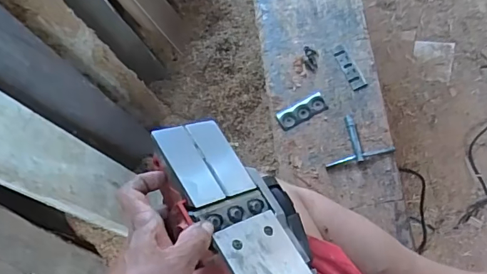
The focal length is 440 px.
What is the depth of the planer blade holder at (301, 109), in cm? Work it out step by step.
Opposite edges: (278, 123), (324, 99)
True size across the view ≈ 8.3 cm
Size in the image = √((324 - 278)² + (123 - 99)²) = 52 px
Distance from the camera = focal length × true size / size in the image = 440 × 8.3 / 52 = 70.2 cm
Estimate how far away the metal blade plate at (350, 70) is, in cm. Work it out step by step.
Opposite edges: (339, 49), (361, 89)
True size across the view ≈ 7.3 cm
Size in the image = √((361 - 339)² + (89 - 49)²) = 46 px
Distance from the camera = focal length × true size / size in the image = 440 × 7.3 / 46 = 69.8 cm
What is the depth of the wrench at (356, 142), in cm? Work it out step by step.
Opposite edges: (325, 167), (394, 148)
True size across the view ≈ 11.1 cm
Size in the image = √((394 - 325)² + (167 - 148)²) = 72 px
Distance from the camera = focal length × true size / size in the image = 440 × 11.1 / 72 = 67.8 cm
